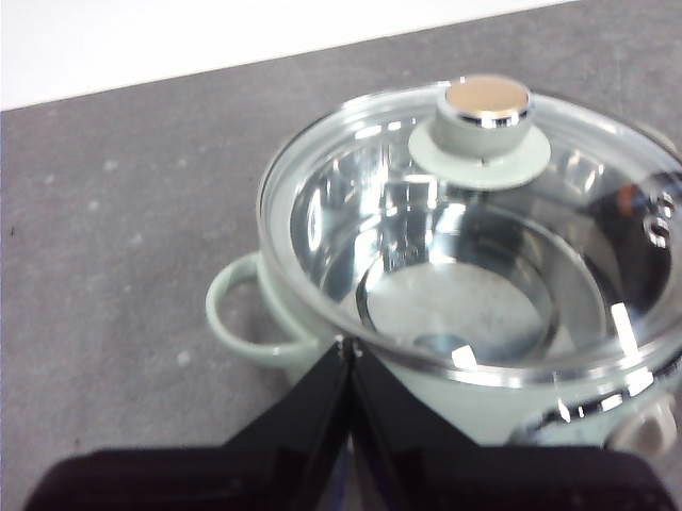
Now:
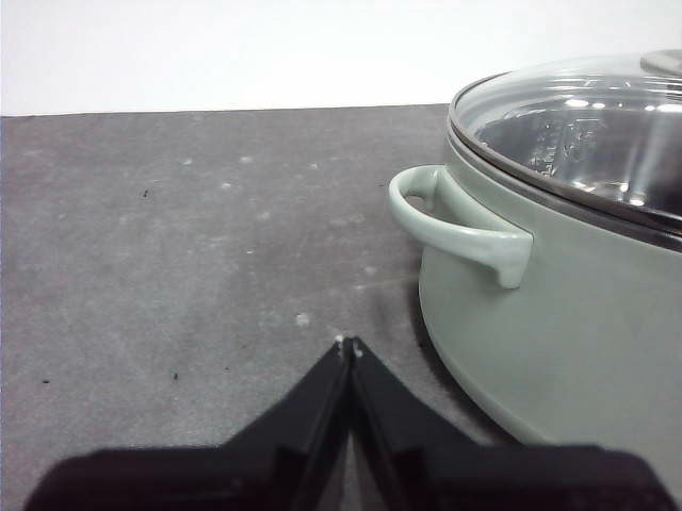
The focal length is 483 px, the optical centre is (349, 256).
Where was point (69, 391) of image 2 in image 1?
out of view
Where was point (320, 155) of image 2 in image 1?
[187, 147]
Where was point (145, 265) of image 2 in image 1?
[27, 325]
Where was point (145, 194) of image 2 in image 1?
[12, 232]
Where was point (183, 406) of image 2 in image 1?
hidden
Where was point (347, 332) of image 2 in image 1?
[225, 363]
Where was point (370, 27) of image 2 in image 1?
out of view
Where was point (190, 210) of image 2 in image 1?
[61, 245]
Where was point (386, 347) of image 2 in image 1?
[258, 372]
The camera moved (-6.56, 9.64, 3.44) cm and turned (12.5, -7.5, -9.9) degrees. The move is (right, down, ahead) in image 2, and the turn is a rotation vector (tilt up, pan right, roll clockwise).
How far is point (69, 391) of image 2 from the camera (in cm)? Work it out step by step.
Match in image 1: out of view, so can't triangulate
Depth ~ 27.4 cm
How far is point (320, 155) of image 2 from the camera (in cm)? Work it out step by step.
Match in image 1: (187, 147)
Lens distortion: small
Without the rotation = (187, 147) rotated by (-12.5, 7.5, 9.9) degrees = (269, 236)
Disparity in y = 236 - 155 = 81 px
Pixels from centre = 236 - 256 = -20 px
Depth = (focal length * move down - pixels from centre * move ahead) / disparity = (483 * 9.64 - (-20) * 3.44) / 81 = (4656.12 - (-68.8)) / 81 = 4724.92 / 81 = 58.3 cm
